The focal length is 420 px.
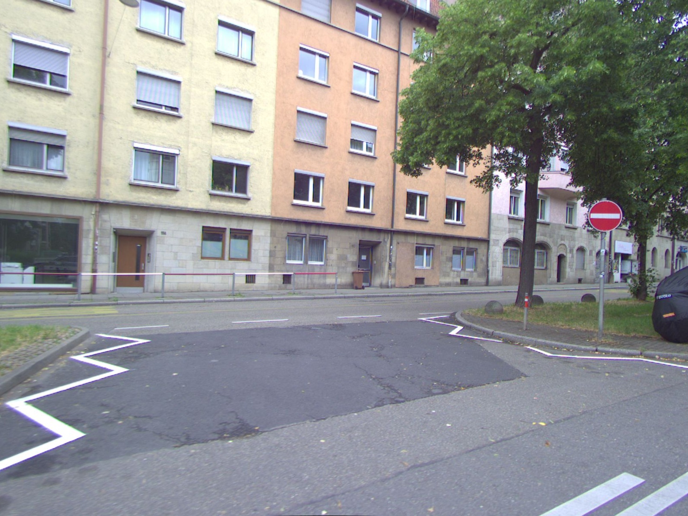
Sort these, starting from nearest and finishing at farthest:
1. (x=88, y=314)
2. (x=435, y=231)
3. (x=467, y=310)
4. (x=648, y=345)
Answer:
(x=648, y=345)
(x=88, y=314)
(x=467, y=310)
(x=435, y=231)

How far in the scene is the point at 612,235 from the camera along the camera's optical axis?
37.5m

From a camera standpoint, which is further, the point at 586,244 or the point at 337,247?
the point at 586,244

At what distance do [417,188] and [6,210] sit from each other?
746 inches

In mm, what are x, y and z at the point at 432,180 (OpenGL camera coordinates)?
(5152, 4371, -25068)

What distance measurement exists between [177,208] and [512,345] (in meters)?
14.0

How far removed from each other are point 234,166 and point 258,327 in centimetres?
1156

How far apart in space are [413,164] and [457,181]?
15005 millimetres

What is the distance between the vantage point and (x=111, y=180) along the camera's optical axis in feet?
51.8

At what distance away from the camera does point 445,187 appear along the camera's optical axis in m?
25.7

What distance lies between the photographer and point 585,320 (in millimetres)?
10147

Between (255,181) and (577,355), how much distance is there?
14804 millimetres

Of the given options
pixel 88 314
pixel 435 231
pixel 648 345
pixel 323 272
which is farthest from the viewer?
pixel 435 231

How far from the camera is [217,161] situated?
20.7 metres

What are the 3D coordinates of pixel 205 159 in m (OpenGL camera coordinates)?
(-5.88, 4.00, -17.73)

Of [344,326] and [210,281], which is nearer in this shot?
[344,326]

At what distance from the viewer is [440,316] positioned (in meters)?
11.8

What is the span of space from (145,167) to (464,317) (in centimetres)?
1355

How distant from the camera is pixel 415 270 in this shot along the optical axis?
79.9 feet

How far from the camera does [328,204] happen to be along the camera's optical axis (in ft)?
69.4

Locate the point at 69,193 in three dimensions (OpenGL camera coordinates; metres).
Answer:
(-10.00, 2.24, -15.02)

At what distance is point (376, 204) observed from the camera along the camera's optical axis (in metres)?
22.8

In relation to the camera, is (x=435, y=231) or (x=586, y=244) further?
(x=586, y=244)
